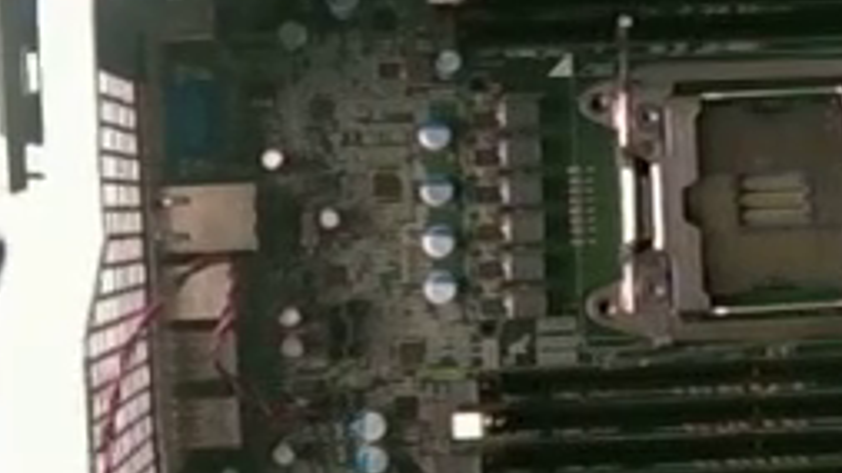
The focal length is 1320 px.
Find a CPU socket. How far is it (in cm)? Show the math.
Position in the image: (770, 174)
Opposite edges: (764, 61), (772, 337)
Size in the image = sqrt((772 - 764)**2 + (337 - 61)**2) = 276 px
Physical size ~ 7.5 cm
Distance from the camera = focal length * physical size / size in the image = 1320 * 7.5 / 276 = 35.9 cm
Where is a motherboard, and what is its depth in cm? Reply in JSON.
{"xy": [763, 241], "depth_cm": 35.9}
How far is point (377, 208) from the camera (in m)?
0.36
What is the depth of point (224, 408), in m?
0.34
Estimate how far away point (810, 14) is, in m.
0.36
